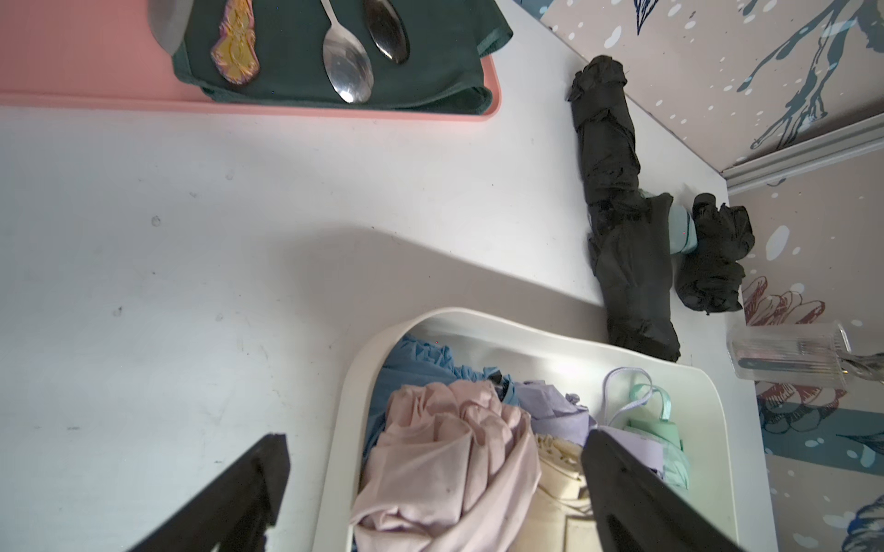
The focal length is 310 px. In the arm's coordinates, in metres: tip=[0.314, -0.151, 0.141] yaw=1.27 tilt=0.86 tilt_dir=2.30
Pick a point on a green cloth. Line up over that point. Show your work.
Green cloth: at (456, 31)
Spot straight below the gripper: (337, 395)
Gap right in the image ≈ 0.080 m
Gap up in the image ≈ 0.295 m
Image right, in the arm's axes = (cos(yaw), sin(yaw)) = (cos(1.27), sin(1.27)) = (0.296, 0.955)
Image up, in the arm's axes = (-sin(yaw), cos(yaw)) = (-0.955, 0.296)
Move = gap right × image right + gap up × image up = 0.080 × (0.296, 0.955) + 0.295 × (-0.955, 0.296) = (-0.258, 0.164) m
New position = tip + move = (0.314, -0.151) + (-0.258, 0.164) = (0.056, 0.013) m
Distance to move = √((-0.258)² + 0.164²) = 0.306 m
Lined up before the move (within 0.02 m)? 0.306 ≥ 0.02, so no
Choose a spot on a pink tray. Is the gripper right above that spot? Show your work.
Pink tray: at (72, 44)
Spot straight below the gripper: (337, 395)
Gap right in the image ≈ -0.152 m
Gap up in the image ≈ 0.176 m
Image right, in the arm's axes = (cos(yaw), sin(yaw)) = (cos(1.27), sin(1.27)) = (0.296, 0.955)
Image up, in the arm's axes = (-sin(yaw), cos(yaw)) = (-0.955, 0.296)
Move = gap right × image right + gap up × image up = -0.152 × (0.296, 0.955) + 0.176 × (-0.955, 0.296) = (-0.213, -0.093) m
New position = tip + move = (0.314, -0.151) + (-0.213, -0.093) = (0.101, -0.244) m
Distance to move = √((-0.213)² + (-0.093)²) = 0.232 m
Lined up (within 0.02 m)? 0.232 ≥ 0.02, so no
